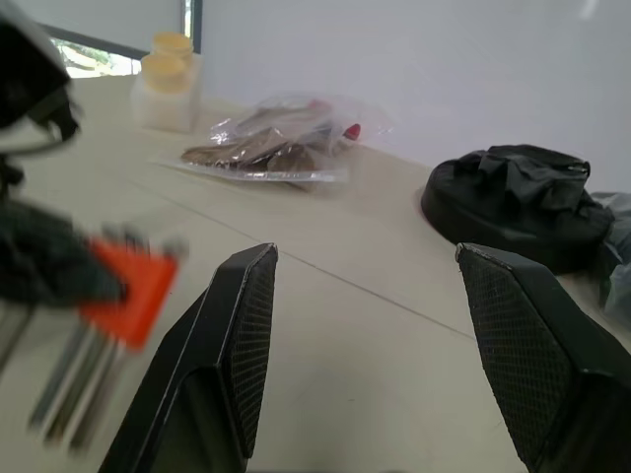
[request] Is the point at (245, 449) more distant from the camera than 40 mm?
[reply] yes
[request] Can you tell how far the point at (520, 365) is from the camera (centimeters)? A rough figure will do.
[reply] approximately 7 cm
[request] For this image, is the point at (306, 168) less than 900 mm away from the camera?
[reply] yes
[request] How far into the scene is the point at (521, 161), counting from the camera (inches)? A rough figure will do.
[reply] approximately 17 in
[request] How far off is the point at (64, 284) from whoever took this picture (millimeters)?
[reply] approximately 121 mm
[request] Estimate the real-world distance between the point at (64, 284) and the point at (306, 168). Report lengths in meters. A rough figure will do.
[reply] approximately 0.36 m
